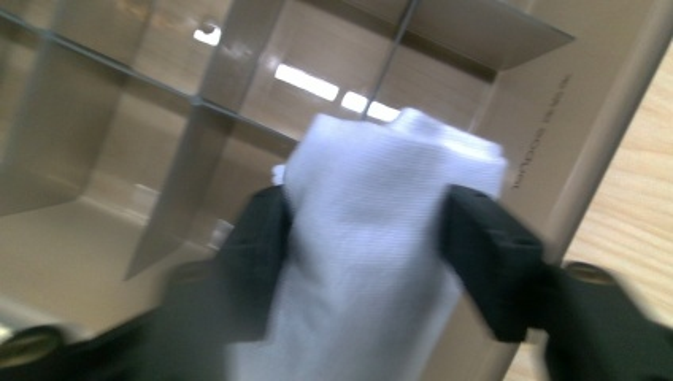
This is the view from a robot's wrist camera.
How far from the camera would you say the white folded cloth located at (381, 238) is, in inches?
approx. 3.6 in
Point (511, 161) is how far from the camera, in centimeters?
approx. 13.1 cm
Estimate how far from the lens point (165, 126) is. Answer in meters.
approx. 0.171 m
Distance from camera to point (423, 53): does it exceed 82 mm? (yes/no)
yes
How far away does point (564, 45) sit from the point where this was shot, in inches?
approx. 5.0 in
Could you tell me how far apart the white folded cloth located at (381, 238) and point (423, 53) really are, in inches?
approx. 4.6 in
